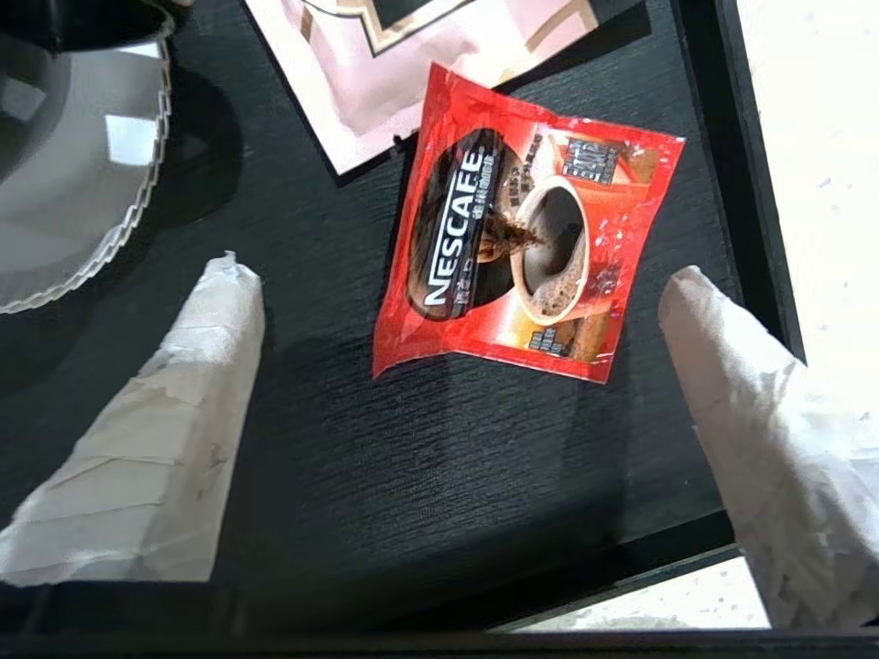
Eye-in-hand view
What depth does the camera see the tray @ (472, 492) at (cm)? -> Maybe 15.4 cm.
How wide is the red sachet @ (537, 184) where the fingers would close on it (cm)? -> I'd say 5.8 cm.
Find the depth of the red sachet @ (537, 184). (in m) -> 0.136 m.
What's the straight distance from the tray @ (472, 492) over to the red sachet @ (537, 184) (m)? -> Around 0.079 m, point to point.
